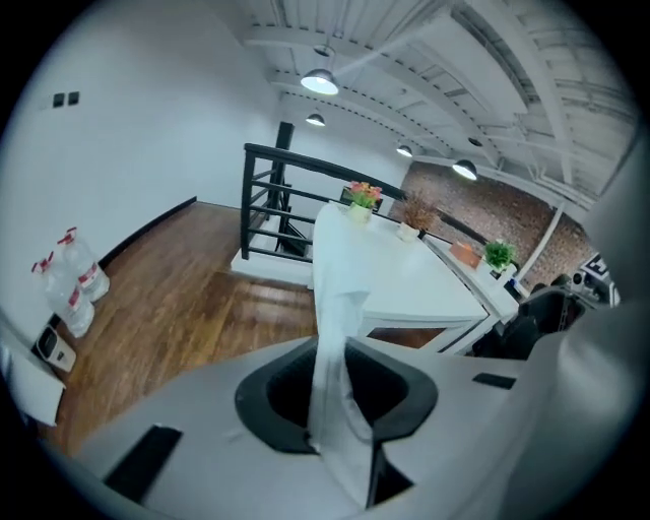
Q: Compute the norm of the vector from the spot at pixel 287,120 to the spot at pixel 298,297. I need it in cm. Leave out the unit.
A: 589.0
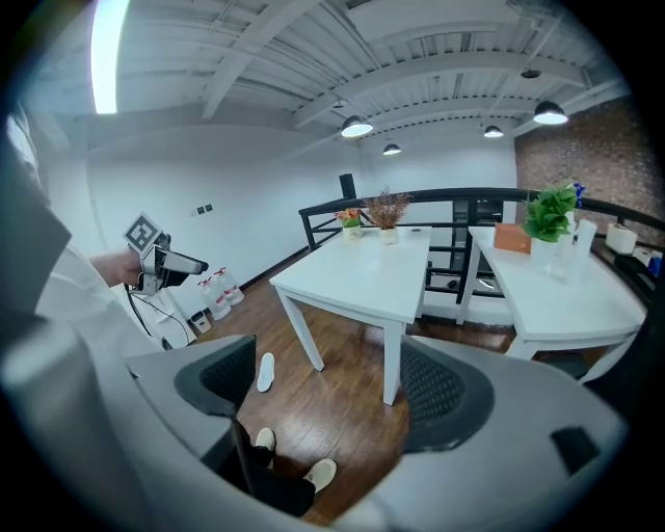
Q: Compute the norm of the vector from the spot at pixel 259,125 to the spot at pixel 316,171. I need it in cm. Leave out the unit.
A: 176.2
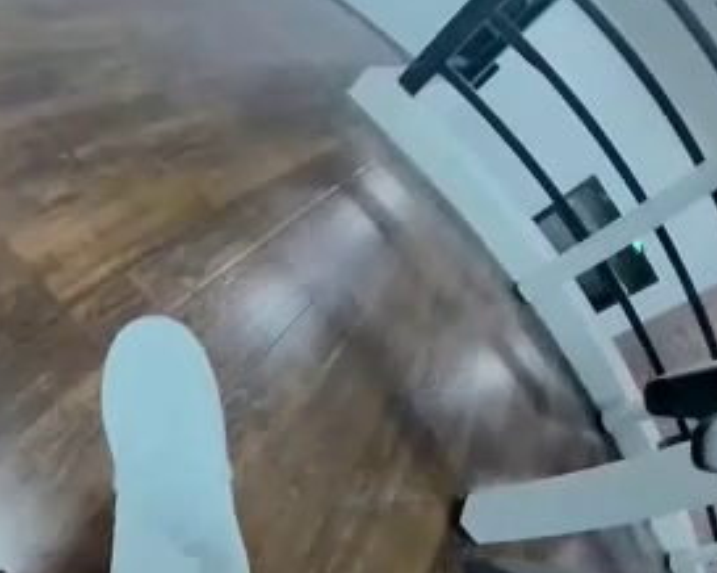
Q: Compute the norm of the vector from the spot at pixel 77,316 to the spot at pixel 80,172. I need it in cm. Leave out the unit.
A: 19.6
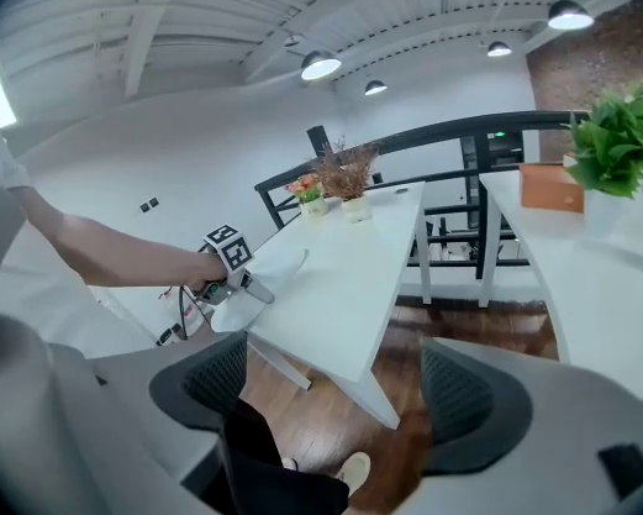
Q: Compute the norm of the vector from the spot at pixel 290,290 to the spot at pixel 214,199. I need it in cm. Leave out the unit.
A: 256.0
